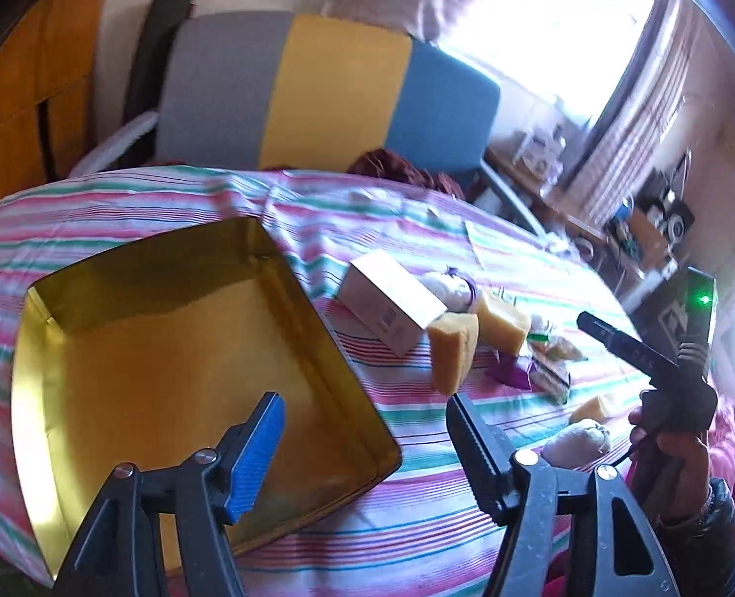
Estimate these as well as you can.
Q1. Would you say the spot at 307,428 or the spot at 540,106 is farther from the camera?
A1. The spot at 540,106.

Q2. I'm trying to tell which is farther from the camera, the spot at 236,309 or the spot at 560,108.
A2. The spot at 560,108.

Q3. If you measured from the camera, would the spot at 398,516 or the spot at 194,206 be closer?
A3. The spot at 398,516.

